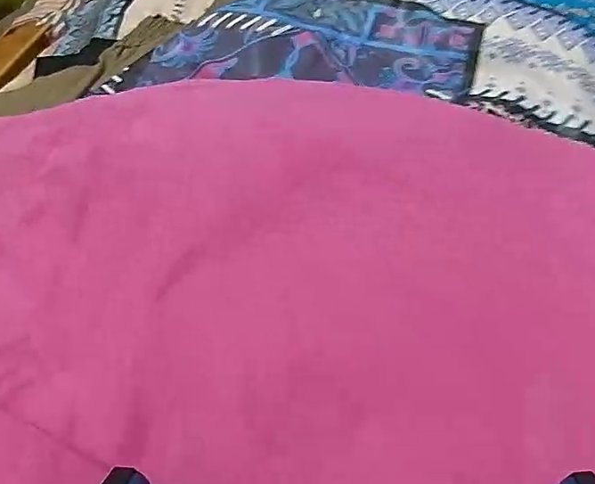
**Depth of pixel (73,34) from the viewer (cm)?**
61.6 centimetres.

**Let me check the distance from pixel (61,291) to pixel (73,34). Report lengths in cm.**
57.2 centimetres.

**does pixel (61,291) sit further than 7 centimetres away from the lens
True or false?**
True.

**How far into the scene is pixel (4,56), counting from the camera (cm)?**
76.0 centimetres.

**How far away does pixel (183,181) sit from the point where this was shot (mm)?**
192 millimetres.

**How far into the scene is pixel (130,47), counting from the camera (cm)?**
51.0 centimetres.

